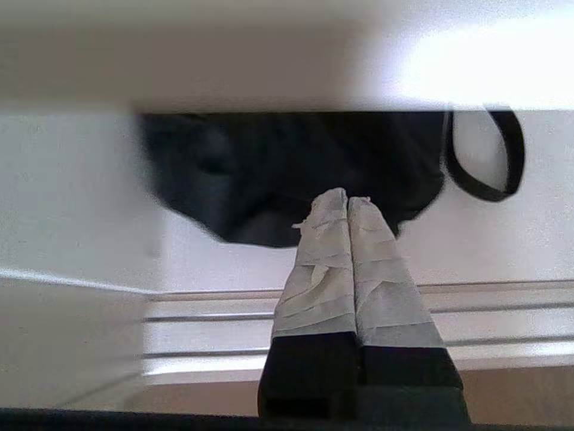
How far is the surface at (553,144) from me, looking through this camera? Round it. I'd estimate 55 cm.
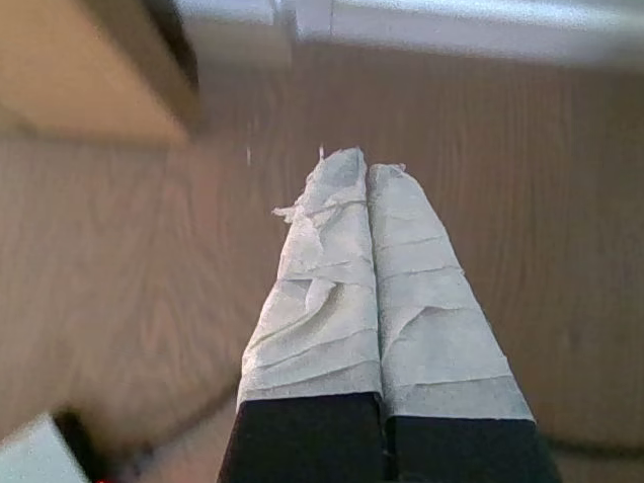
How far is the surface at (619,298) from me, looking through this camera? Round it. I'd estimate 65 cm.
